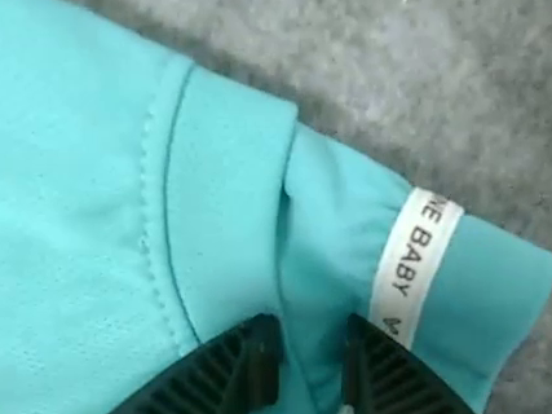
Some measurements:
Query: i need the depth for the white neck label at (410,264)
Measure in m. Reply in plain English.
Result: Looking through the camera, the white neck label at (410,264) is about 0.12 m away.
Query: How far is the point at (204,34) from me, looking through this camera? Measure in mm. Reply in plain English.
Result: Seen from the camera, the point at (204,34) lies at a depth of 117 mm.
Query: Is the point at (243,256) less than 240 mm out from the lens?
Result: yep
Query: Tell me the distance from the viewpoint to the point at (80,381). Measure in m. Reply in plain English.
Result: Looking through the camera, the point at (80,381) is about 0.12 m away.
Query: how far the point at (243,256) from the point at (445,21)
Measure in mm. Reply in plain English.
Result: The Euclidean distance from the point at (243,256) to the point at (445,21) measures 63 mm.
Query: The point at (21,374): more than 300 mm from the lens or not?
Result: nope
